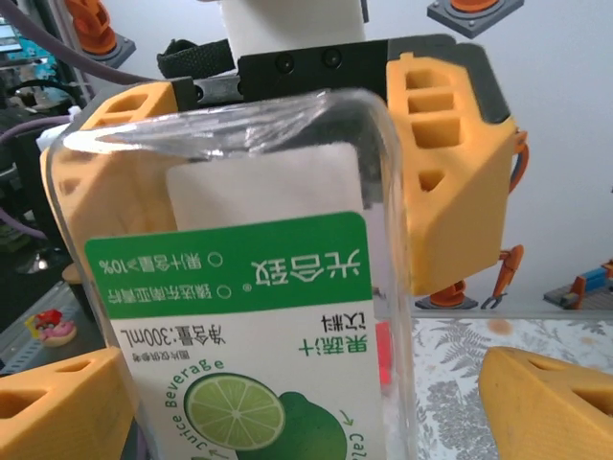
Could you estimate how far pixel (558,364) is from the camera? Measure in centimeters.
=> 8.0 cm
Depth of pixel (252,339) from the viewer? Measure in centimeters.
=> 7.1 cm
What's the extra depth of pixel (551,209) beyond pixel (205,171)? Measure in centimeters.
=> 58.2 cm
camera to pixel (488,199) distance pls
Measure in centimeters.
=> 7.5 cm
Looking at this photo, what's the depth of pixel (533,72)? Measure in centimeters.
=> 54.1 cm
How much distance separates the camera from pixel (470,67)? Measure in centimeters.
=> 9.6 cm
Pixel (205,171) from pixel (558,364), distance? Measure in centimeters.
=> 8.2 cm
